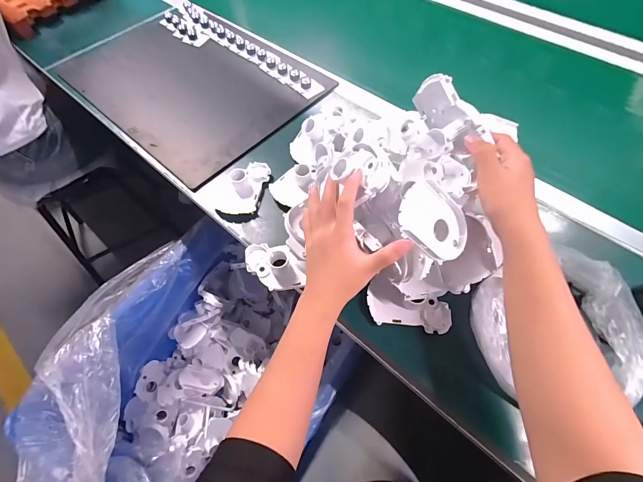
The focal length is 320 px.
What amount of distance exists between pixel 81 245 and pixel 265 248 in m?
1.155

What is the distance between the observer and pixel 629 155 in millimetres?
1115

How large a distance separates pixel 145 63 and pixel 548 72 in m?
1.313

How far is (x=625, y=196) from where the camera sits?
1.210m

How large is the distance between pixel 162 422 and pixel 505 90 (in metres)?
1.617

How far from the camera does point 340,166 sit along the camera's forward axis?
34.7 centimetres

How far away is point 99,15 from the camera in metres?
0.746

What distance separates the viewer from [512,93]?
127.5cm

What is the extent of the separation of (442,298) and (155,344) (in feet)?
2.027

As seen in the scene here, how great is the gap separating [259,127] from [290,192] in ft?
0.577

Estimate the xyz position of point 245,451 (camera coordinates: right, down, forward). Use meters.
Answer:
(-0.069, 0.191, 0.287)

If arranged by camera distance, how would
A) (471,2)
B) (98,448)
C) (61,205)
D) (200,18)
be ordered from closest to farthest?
(98,448), (200,18), (471,2), (61,205)

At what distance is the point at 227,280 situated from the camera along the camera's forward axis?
769mm

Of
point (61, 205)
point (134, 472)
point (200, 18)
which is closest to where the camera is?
point (134, 472)

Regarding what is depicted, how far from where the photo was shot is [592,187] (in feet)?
4.192

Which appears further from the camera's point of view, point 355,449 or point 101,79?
point 101,79

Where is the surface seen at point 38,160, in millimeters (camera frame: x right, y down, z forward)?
(-700, -199, 780)

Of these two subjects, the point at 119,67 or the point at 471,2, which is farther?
the point at 471,2

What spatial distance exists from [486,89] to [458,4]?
24.95 inches

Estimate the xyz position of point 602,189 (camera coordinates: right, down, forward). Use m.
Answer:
(1.117, -0.203, 1.256)

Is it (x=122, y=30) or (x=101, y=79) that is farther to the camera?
(x=122, y=30)

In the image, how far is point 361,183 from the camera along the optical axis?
33.9cm

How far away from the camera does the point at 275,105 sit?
24.04 inches
